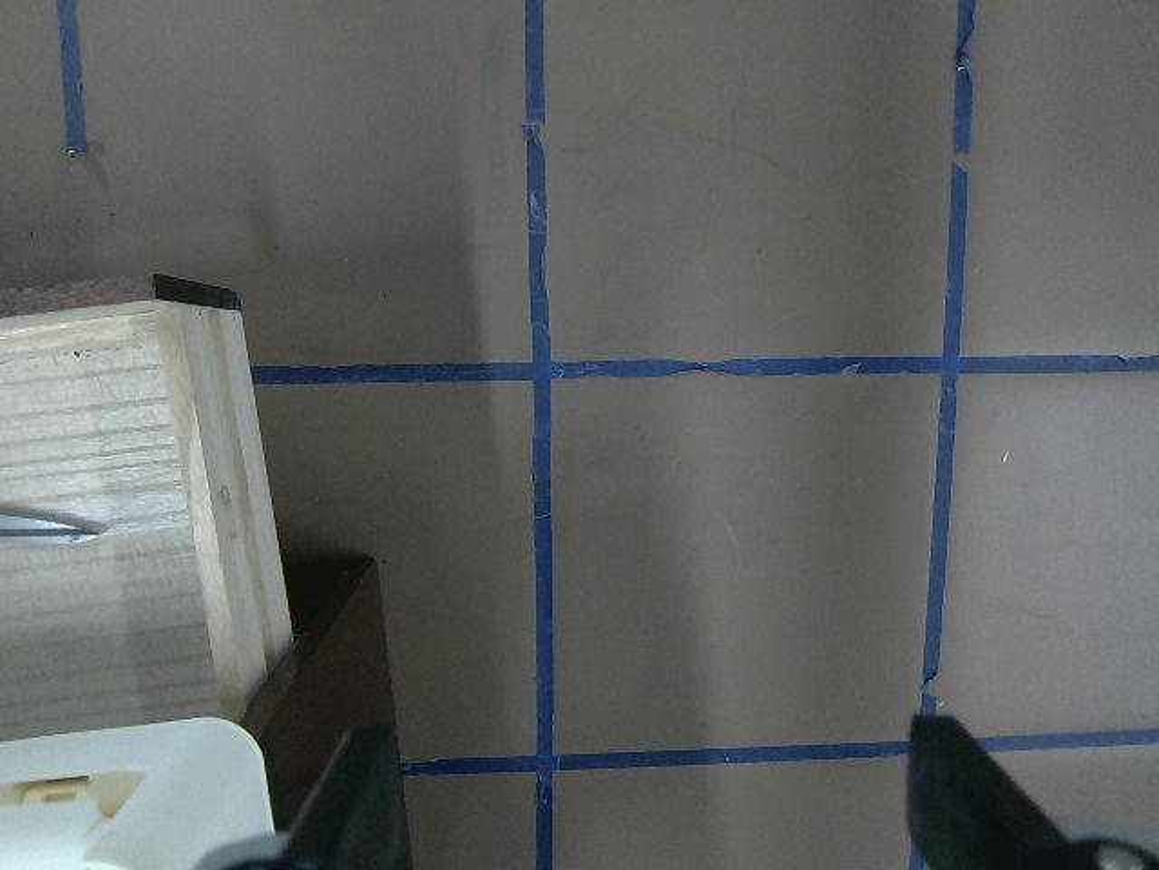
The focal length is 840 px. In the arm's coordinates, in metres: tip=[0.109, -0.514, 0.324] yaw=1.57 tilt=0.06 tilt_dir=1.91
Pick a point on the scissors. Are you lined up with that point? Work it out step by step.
Scissors: at (19, 530)
Spot straight below the gripper: (573, 483)
Gap right in the image ≈ -0.241 m
Gap up in the image ≈ 0.005 m, ignoring height (the point only appears below the landing spot because of the viewpoint)
Image right, in the arm's axes = (cos(yaw), sin(yaw)) = (cos(1.57), sin(1.57)) = (0.001, 1.000)
Image up, in the arm's axes = (-sin(yaw), cos(yaw)) = (-1.000, 0.001)
Move = gap right * image right + gap up * image up = -0.241 * (0.001, 1.000) + 0.005 * (-1.000, 0.001) = (-0.005, -0.241) m
New position = tip + move = (0.109, -0.514) + (-0.005, -0.241) = (0.104, -0.755) m
Distance to move = sqrt((-0.005)^2 + (-0.241)^2) = 0.241 m
Lined up (within 0.02 m)? 0.241 >= 0.02, so no
